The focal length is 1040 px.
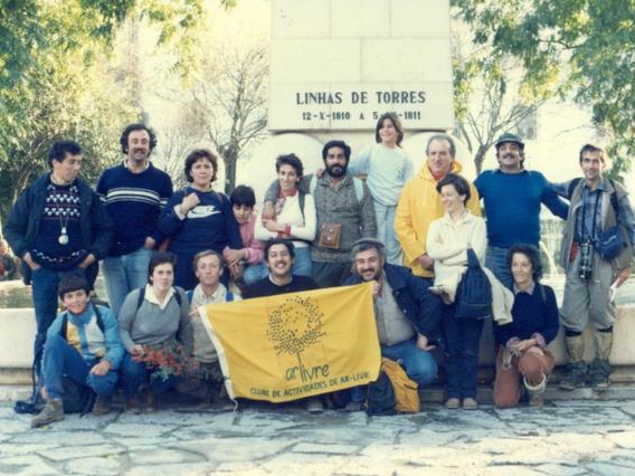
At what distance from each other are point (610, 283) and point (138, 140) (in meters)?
3.71

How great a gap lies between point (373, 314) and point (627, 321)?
2067 millimetres

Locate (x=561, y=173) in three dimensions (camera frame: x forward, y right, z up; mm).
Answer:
(37984, 8950, 2355)

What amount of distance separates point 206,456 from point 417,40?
5184 mm

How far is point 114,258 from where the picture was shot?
26.2 feet

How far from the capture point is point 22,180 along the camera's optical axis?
29.1 m

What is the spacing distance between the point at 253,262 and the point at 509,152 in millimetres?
2146

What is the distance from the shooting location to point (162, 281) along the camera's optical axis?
7.24 m

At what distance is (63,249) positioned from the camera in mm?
7588

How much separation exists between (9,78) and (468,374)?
925 cm

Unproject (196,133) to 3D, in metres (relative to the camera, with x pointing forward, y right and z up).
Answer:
(36.55, -4.27, 3.68)

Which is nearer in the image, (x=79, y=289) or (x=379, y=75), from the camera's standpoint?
(x=79, y=289)

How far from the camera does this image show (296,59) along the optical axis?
971 cm

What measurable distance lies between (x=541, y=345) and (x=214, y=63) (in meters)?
29.7

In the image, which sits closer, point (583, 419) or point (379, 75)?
point (583, 419)

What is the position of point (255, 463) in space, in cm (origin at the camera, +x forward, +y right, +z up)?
(578, -35, -125)

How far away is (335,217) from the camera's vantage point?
799cm

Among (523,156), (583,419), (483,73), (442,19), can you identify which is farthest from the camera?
(483,73)

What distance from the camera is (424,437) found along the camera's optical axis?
21.1 feet

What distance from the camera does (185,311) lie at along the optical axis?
24.3 feet

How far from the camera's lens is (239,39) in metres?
36.0

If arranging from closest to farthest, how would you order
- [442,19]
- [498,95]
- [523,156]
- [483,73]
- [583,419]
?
[583,419] → [523,156] → [442,19] → [483,73] → [498,95]

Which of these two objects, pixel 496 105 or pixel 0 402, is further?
pixel 496 105
